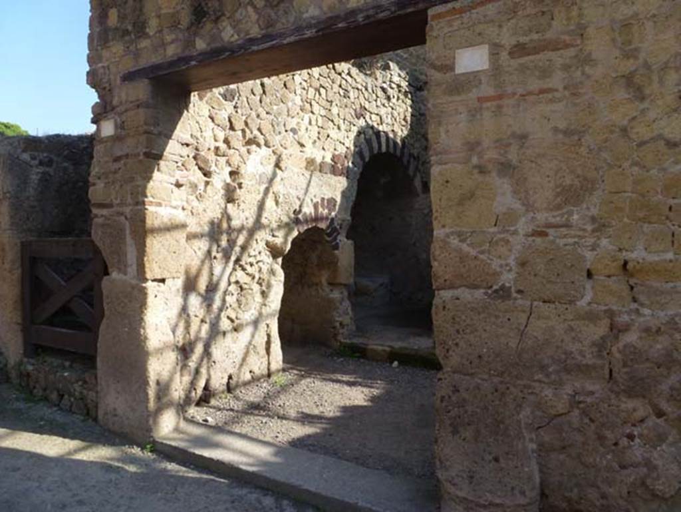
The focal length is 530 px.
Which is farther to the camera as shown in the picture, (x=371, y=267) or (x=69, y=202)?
(x=371, y=267)

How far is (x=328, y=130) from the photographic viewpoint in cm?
561

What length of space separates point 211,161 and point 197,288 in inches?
37.3

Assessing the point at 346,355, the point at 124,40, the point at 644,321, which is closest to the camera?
the point at 644,321

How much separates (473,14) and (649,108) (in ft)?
2.62

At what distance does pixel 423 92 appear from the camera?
8195 mm

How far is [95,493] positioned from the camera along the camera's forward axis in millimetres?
2820

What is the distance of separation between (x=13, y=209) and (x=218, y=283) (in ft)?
5.81

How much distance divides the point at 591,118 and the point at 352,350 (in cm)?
417

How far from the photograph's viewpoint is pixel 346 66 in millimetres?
6031

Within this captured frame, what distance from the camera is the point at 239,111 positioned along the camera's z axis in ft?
14.0

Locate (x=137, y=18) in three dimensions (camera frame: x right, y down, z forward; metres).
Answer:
(-1.30, -1.52, 3.41)

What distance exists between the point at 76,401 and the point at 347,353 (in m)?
2.80

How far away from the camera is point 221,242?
4.12 m

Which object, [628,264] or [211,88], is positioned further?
[211,88]

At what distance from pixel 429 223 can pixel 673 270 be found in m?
6.09

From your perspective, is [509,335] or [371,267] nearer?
[509,335]

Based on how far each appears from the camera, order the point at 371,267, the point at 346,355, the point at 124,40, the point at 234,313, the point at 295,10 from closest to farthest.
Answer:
the point at 295,10, the point at 124,40, the point at 234,313, the point at 346,355, the point at 371,267

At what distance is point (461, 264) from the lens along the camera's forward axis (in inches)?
90.7

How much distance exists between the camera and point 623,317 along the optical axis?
2.03 meters

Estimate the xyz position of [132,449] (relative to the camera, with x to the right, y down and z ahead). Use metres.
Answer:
(-1.32, 1.22, 3.37)

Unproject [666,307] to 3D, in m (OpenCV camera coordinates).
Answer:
(1.20, 0.19, 1.96)

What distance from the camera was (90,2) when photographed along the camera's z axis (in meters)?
3.71
